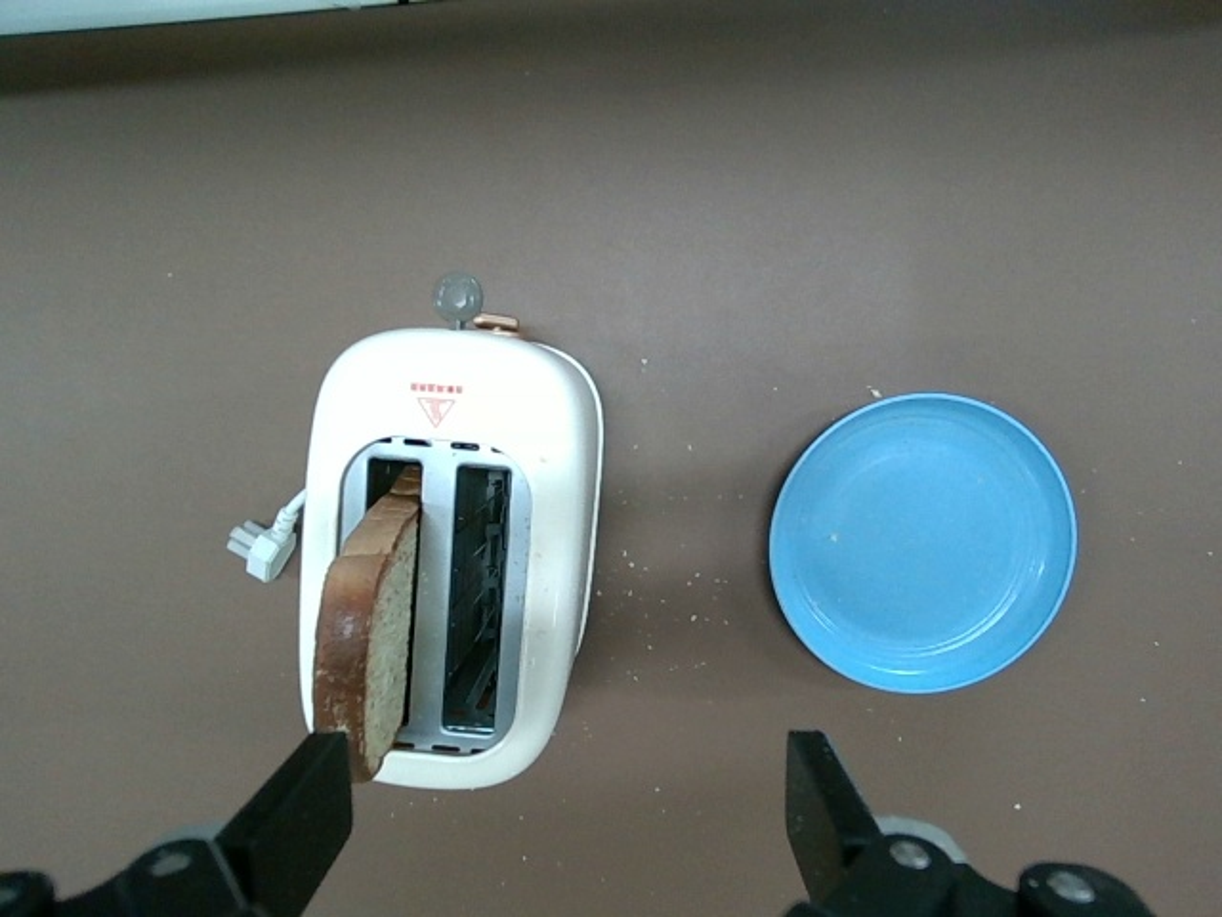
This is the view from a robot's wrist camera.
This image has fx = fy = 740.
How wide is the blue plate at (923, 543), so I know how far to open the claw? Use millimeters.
The blue plate at (923, 543): about 198 millimeters.
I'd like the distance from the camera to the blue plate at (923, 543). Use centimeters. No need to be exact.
Maybe 49 centimeters.
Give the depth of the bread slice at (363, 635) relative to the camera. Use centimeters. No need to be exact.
About 27 centimeters.
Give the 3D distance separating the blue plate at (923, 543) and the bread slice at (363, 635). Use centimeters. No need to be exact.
37 centimeters or so.
